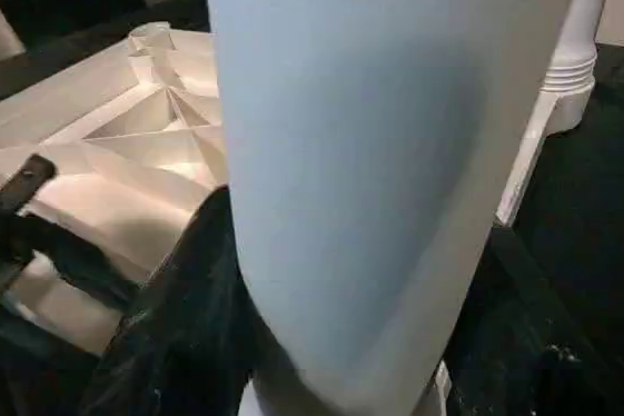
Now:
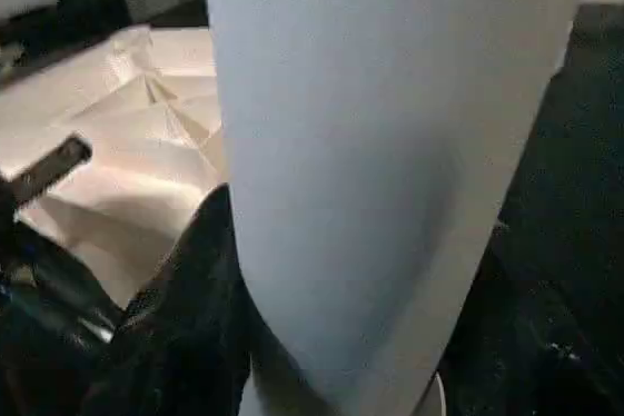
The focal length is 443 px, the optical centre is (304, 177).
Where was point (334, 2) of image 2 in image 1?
out of view
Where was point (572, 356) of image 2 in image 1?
on the gripper
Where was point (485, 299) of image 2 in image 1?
on the gripper
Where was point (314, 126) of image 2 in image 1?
out of view
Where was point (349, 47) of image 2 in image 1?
out of view
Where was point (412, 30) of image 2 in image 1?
out of view
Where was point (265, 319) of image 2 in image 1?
on the gripper
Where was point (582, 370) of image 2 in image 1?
on the gripper
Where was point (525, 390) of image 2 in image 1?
on the gripper
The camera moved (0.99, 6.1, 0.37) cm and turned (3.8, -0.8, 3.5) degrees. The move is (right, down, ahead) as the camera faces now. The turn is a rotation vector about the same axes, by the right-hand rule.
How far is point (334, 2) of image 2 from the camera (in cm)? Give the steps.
In image 1: out of view, so can't triangulate
Estimated depth: about 4.0 cm
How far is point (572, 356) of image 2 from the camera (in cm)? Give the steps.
In image 1: it moves with the camera, so can't triangulate
Estimated depth: about 5.8 cm
